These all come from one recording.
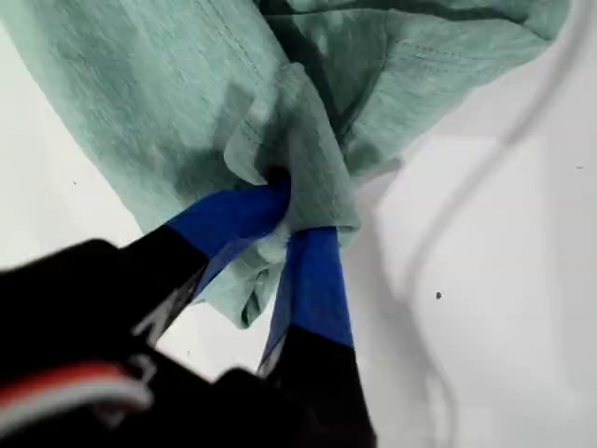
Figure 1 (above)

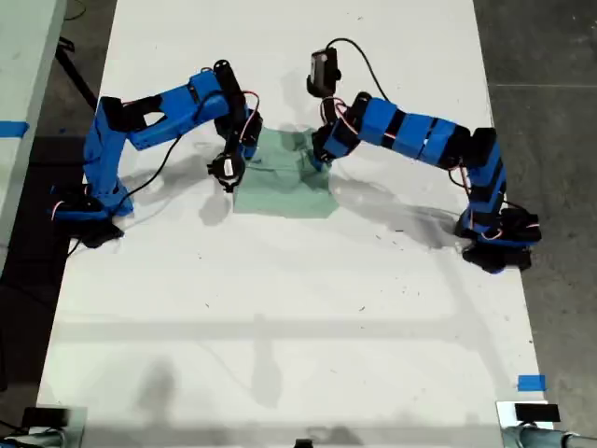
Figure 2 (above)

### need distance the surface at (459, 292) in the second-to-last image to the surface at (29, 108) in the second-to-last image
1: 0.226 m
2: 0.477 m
1

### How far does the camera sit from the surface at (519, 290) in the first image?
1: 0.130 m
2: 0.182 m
2

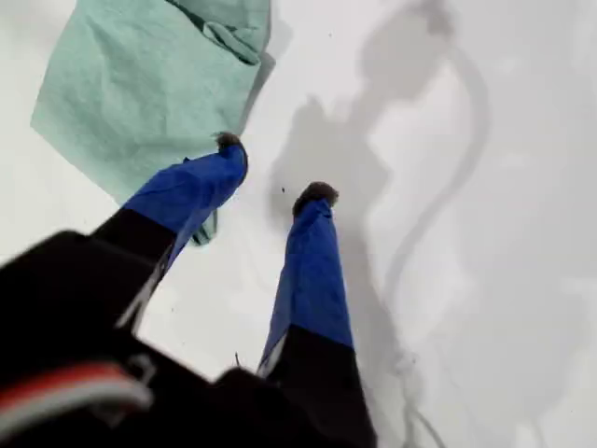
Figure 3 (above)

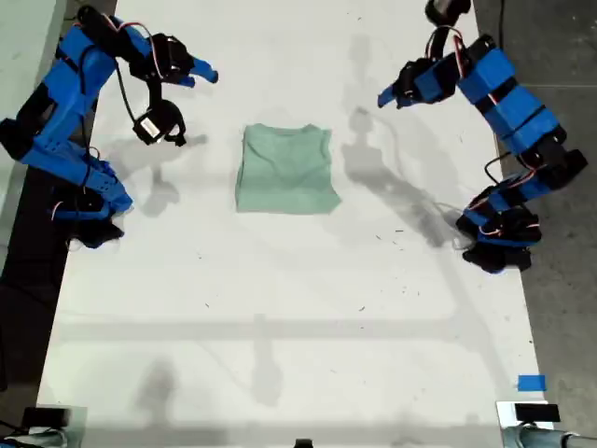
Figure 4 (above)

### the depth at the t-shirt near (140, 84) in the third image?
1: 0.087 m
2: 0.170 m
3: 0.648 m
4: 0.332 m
4

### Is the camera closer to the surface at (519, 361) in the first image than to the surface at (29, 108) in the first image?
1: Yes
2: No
1

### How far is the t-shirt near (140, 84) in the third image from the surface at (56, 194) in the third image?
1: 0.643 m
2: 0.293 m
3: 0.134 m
3

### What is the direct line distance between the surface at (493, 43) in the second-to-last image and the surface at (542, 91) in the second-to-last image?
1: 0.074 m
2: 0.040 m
2

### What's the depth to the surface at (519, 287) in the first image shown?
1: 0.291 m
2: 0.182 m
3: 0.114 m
2

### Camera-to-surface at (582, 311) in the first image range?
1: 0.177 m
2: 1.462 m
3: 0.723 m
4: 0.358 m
1

